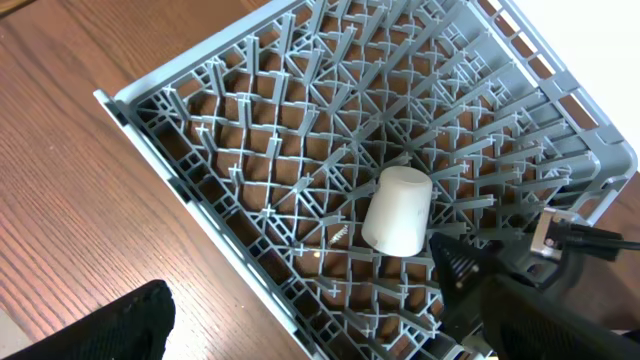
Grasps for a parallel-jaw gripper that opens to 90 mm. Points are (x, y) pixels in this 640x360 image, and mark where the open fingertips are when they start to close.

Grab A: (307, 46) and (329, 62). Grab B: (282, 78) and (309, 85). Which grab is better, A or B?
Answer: A

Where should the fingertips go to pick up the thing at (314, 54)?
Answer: [[302, 57], [328, 63]]

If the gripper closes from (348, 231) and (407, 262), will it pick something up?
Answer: No

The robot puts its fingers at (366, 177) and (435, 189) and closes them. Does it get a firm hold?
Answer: Yes

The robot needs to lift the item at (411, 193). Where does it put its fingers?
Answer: [[365, 206], [431, 209]]

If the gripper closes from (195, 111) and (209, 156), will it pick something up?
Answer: No

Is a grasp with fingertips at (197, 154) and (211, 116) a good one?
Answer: No

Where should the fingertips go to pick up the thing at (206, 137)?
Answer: [[193, 145], [218, 131]]

